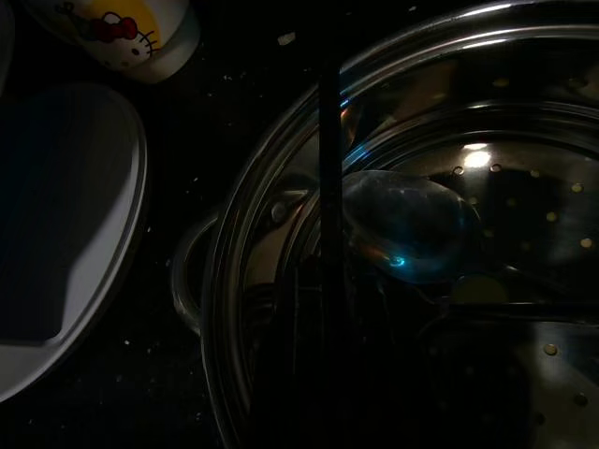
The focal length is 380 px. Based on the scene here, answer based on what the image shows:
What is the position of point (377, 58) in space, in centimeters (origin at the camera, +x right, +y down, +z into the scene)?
(3.1, -6.5, 15.2)

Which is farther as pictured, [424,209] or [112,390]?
[112,390]

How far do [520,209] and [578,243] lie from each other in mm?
27

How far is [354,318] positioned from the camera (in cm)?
7.8

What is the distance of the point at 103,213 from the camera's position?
24.8 centimetres

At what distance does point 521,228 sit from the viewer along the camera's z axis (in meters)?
0.169

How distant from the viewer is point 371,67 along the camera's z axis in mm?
154

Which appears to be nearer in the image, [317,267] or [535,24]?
[317,267]

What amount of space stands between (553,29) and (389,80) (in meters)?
0.059

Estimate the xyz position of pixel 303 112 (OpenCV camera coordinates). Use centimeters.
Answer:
(0.1, -4.7, 16.2)

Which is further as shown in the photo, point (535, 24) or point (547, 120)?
point (547, 120)

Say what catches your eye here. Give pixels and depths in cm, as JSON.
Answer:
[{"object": "spoon", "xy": [401, 224], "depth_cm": 16.0}]

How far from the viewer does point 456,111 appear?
0.169m

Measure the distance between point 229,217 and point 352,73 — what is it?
0.078 metres

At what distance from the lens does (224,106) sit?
0.273 metres

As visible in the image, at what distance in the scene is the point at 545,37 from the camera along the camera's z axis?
137 mm

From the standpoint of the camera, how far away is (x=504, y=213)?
0.562 ft

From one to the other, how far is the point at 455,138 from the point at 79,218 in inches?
9.35
